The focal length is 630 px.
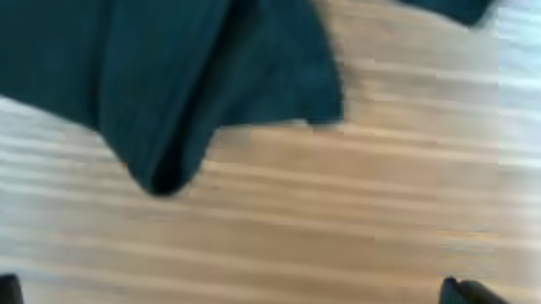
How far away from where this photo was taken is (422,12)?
15.9 centimetres

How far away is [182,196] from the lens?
8.75 inches

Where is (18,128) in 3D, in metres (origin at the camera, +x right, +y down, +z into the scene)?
(-0.082, -0.008, 0.200)

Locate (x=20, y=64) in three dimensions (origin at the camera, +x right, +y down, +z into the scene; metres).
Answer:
(-0.073, -0.025, 0.179)

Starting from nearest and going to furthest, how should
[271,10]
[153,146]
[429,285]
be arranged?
[271,10], [153,146], [429,285]

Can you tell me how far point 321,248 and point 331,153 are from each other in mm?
54

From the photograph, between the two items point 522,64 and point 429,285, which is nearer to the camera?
point 522,64

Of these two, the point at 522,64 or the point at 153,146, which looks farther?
the point at 153,146

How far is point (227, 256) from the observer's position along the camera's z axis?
0.820 feet

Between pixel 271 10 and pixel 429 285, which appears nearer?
pixel 271 10

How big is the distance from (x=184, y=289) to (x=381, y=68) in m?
0.143

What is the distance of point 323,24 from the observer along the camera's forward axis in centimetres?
16.2

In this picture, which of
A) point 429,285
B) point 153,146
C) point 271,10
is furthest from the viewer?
point 429,285

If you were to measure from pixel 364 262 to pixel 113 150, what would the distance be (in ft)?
0.349

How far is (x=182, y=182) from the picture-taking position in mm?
212

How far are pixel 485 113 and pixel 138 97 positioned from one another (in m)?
0.101

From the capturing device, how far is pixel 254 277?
260 millimetres

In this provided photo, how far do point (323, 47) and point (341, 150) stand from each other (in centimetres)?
4.4

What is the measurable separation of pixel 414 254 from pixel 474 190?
41 millimetres

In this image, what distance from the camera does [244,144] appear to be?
20.0 centimetres

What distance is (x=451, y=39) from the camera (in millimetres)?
165

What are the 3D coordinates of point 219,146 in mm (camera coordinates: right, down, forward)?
(-17, -2, 201)

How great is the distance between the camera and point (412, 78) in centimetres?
17.6
